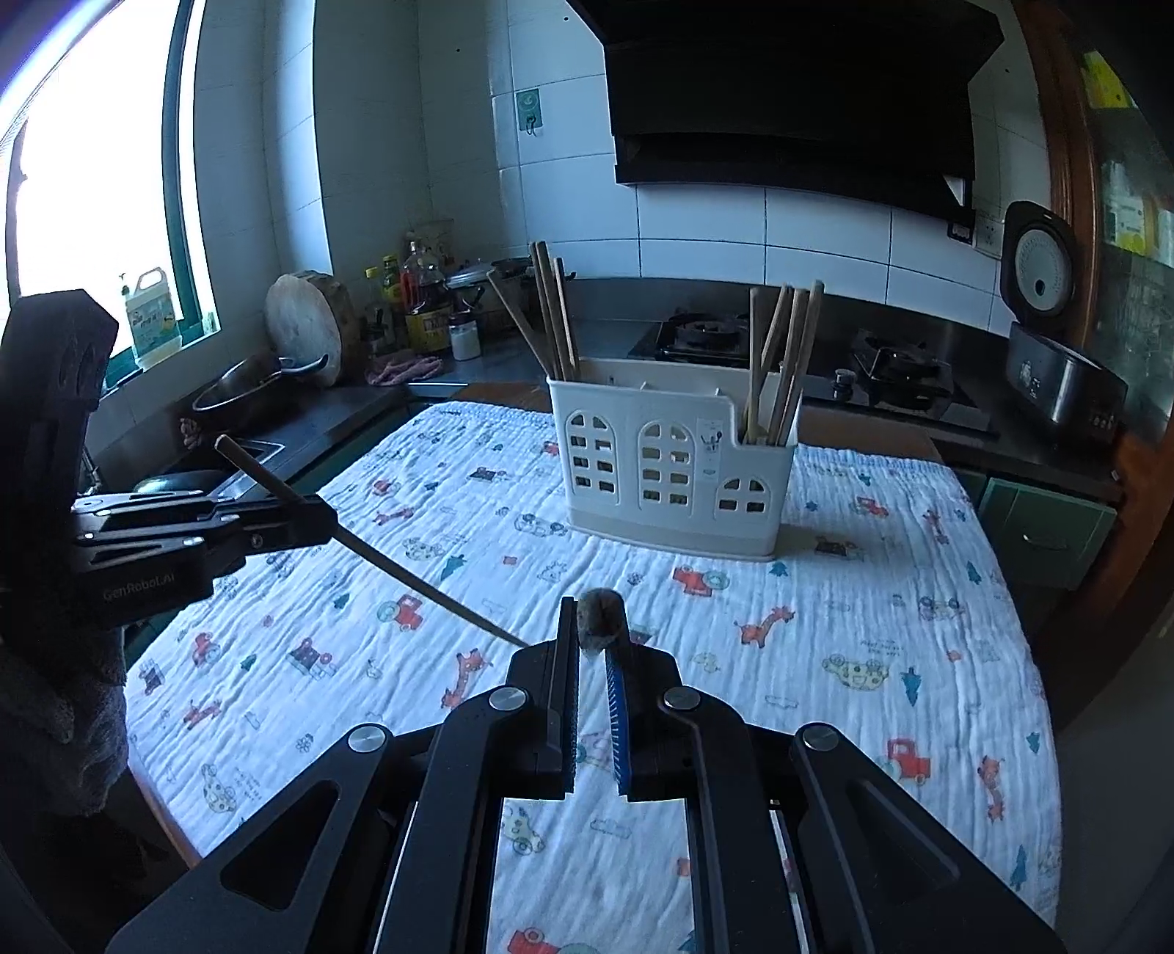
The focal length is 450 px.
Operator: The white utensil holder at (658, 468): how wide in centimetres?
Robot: ~18.5 centimeters
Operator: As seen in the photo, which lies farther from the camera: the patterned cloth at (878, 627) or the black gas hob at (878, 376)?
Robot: The black gas hob
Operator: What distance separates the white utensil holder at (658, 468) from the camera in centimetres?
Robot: ~34.2 centimeters
